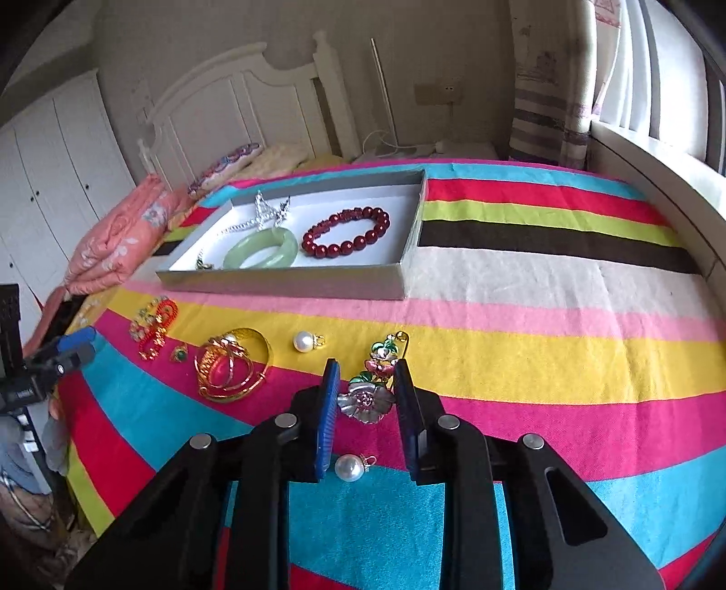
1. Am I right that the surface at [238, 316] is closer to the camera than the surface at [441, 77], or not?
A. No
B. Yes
B
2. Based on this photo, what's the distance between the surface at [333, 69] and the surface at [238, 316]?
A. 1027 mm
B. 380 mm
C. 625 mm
A
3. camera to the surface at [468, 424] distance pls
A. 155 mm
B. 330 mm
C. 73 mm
C
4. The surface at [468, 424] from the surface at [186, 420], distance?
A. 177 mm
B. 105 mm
A
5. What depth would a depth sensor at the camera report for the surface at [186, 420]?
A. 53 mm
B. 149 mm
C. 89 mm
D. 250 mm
B
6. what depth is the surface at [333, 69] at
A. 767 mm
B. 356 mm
A
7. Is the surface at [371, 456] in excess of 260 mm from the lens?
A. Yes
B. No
B
